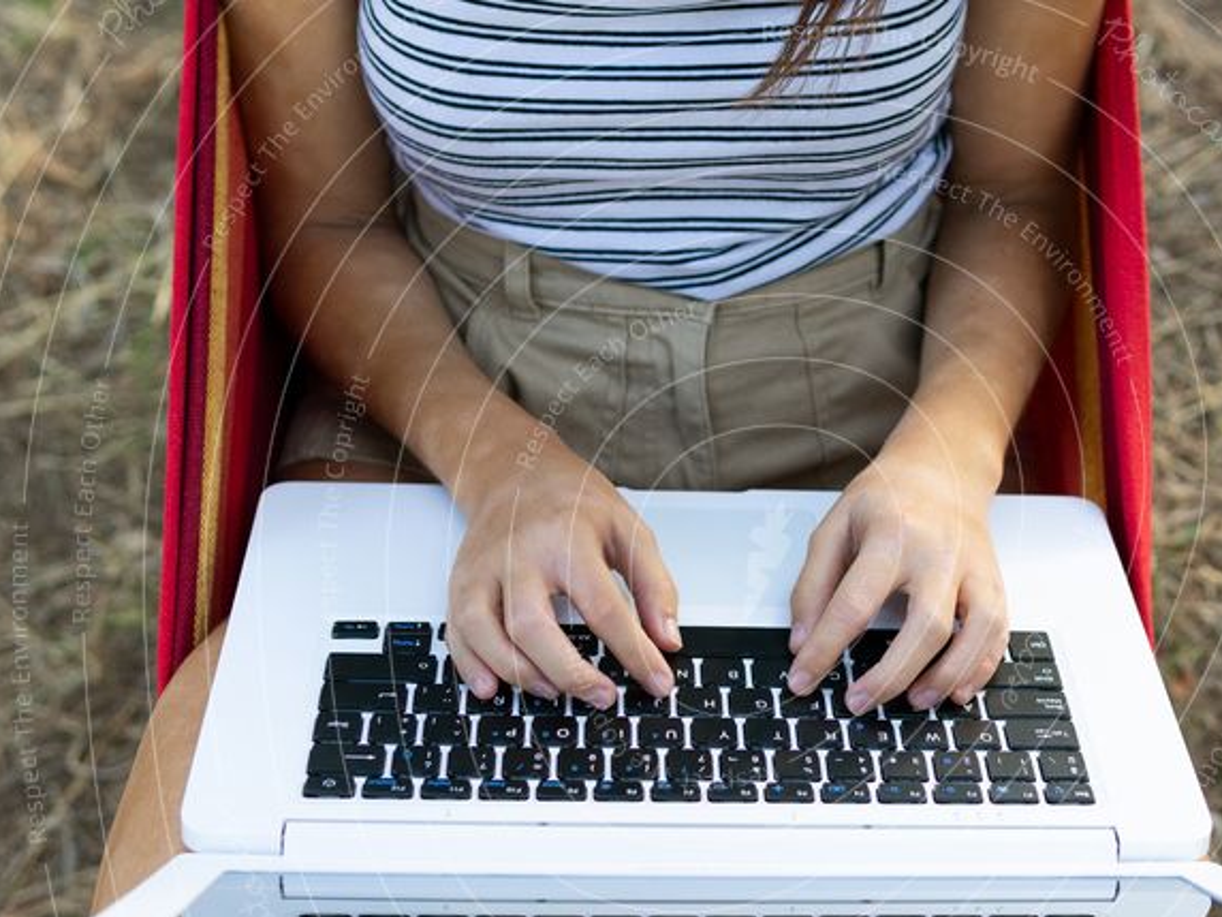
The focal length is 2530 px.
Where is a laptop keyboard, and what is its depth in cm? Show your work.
Position in the image: (688, 729)
Edges: (317, 723), (1073, 736)
Size in the image = √((1073 - 317)² + (736 - 723)²) = 756 px
True size ≈ 25.6 cm
Distance from the camera = focal length × true size / size in the image = 2530 × 25.6 / 756 = 85.7 cm
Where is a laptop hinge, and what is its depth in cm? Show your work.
Position in the image: (701, 847)
Edges: (285, 847), (1118, 853)
Size in the image = √((1118 - 285)² + (853 - 847)²) = 833 px
True size ≈ 27.1 cm
Distance from the camera = focal length × true size / size in the image = 2530 × 27.1 / 833 = 82.3 cm
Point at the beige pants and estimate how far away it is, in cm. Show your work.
Position in the image: (674, 364)
Edges: (308, 402), (917, 364)
Size in the image = √((917 - 308)² + (402 - 364)²) = 610 px
True size ≈ 24.0 cm
Distance from the camera = focal length × true size / size in the image = 2530 × 24.0 / 610 = 99.5 cm
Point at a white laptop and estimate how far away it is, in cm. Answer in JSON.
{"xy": [695, 804], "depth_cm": 83.7}
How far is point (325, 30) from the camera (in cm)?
93.8
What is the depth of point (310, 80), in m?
0.945
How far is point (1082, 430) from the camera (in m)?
0.987
